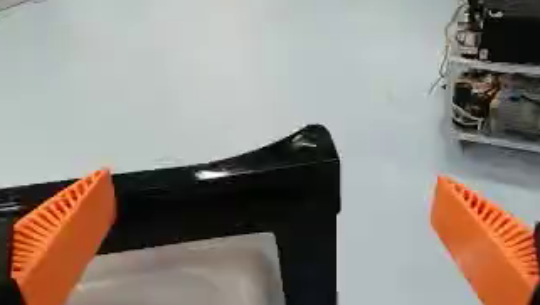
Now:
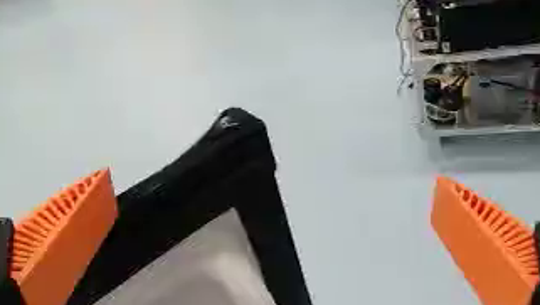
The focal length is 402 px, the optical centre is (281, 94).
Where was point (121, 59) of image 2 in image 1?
[183, 8]
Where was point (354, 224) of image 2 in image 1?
[356, 197]
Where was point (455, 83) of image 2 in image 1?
[486, 92]
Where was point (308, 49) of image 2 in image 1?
[358, 34]
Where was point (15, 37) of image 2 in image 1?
out of view
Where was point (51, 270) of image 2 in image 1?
on the gripper
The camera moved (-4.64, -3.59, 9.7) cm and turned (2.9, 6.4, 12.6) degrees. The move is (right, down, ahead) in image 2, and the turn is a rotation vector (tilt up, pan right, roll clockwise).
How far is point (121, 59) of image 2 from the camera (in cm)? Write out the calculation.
Match in image 1: (183, 8)
Lens distortion: small
With the camera's turn undone = (183, 8) rotated by (-2.9, -6.4, -12.6) degrees = (120, 55)
Disparity in y = 55 - 59 = -4 px, too small to triangulate
Depth by eye ≈ 298.9 cm
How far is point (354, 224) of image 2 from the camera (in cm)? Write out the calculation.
Match in image 1: (356, 197)
Lens distortion: small
With the camera's turn undone = (356, 197) rotated by (-2.9, -6.4, -12.6) degrees = (334, 203)
Disparity in y = 203 - 224 = -21 px
Pixels from centre = 203 - 94 = 109 px
Depth = (focal length · move down - pixels from centre · move ahead) / disparity = (402 · (-3.59) - 109 · 9.7) / (-21) = (-1443.18 - 1057.3) / (-21) = -2500.48 / (-21) = 119.1 cm
